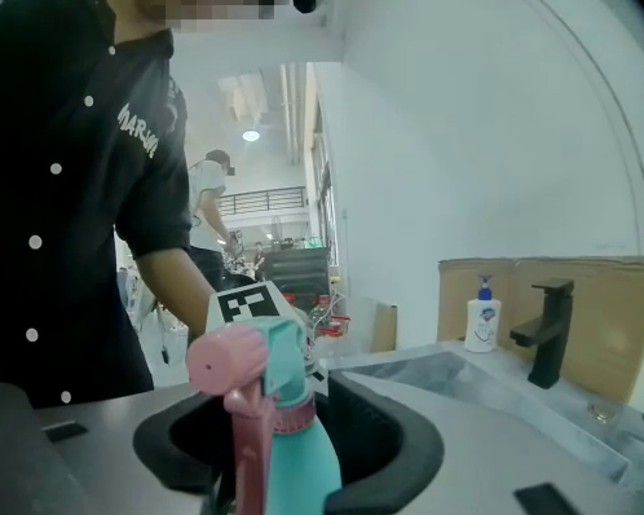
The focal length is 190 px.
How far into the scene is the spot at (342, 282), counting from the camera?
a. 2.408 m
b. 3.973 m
a
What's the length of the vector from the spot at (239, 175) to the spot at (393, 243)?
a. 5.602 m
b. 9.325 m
a
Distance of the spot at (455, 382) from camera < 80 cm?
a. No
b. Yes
b
